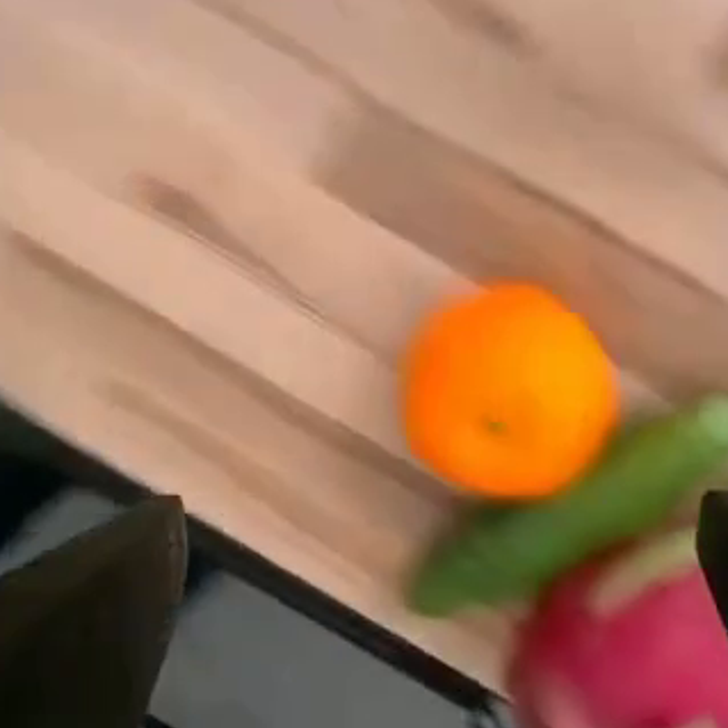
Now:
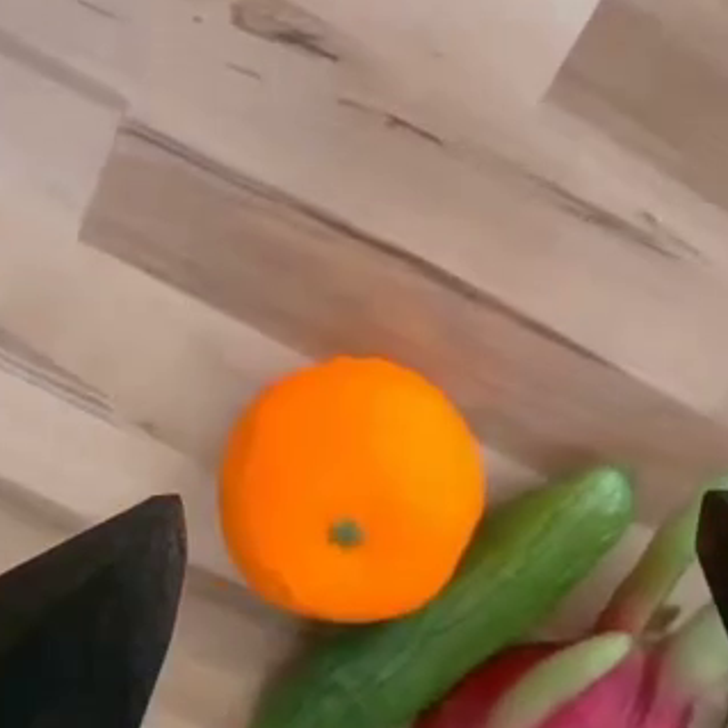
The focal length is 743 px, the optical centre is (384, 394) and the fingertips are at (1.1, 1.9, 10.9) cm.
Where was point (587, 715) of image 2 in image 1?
[680, 596]
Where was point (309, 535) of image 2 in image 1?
[467, 422]
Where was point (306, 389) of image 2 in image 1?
[474, 310]
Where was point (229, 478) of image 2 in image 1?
[409, 374]
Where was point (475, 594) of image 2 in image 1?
[600, 492]
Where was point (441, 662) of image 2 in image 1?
[566, 542]
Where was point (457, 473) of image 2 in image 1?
[590, 388]
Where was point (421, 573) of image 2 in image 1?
[555, 464]
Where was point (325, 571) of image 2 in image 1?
[478, 454]
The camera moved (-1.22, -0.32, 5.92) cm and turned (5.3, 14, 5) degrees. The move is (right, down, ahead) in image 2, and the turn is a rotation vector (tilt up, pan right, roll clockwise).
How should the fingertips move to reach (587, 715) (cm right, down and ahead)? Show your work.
Match in image 1: (680, 596)
Lens distortion: small
With the camera's turn undone = (680, 596) rotated by (-5.3, -14, -5) degrees = (508, 638)
Parallax in x = 508 − 587 = -79 px
Pixels from centre = 508 − 384 = 124 px
Depth = (focal length × move right − pixels from centre × move ahead) ÷ parallax = (743 × (-1.22) − 124 × 5.92) ÷ (-79) = (-906.46 − 734.08) ÷ (-79) = -1640.54 ÷ (-79) = 20.8 cm
Right of the camera = (x − centre x) × depth ÷ focal length = (587 − 384) × 20.8 ÷ 743 = 5.7 cm
Down from the camera = (y − centre y) × depth ÷ focal length = (715 − 394) × 20.8 ÷ 743 = 9.0 cm
From the fingertips = (right, down, depth) − fingertips = (5.7, 9.0, 20.8) − (1.1, 1.9, 10.9) = (4.6, 7.1, 9.9) cm
Between the fingers? no
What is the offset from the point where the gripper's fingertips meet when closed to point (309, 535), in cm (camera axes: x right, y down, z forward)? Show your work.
Match in image 1: (467, 422)
Lens distortion: small
With the camera's turn undone = (467, 422) rotated by (-5.3, -14, -5) degrees = (290, 492)
Parallax in y = 492 − 535 = -43 px
Pixels from centre = 492 − 394 = 98 px
Depth = (focal length × move down − pixels from centre × move ahead) ÷ parallax = (743 × (-0.32) − 98 × 5.92) ÷ (-43) = (-237.76 − 580.16) ÷ (-43) = -817.92 ÷ (-43) = 19.0 cm
Right of the camera = (x − centre x) × depth ÷ focal length = (309 − 384) × 19.0 ÷ 743 = -1.9 cm
Down from the camera = (y − centre y) × depth ÷ focal length = (535 − 394) × 19.0 ÷ 743 = 3.6 cm
From the fingertips = (right, down, depth) − fingertips = (-1.9, 3.6, 19.0) − (1.1, 1.9, 10.9) = (-3.0, 1.7, 8.1) cm
Between the fingers? no
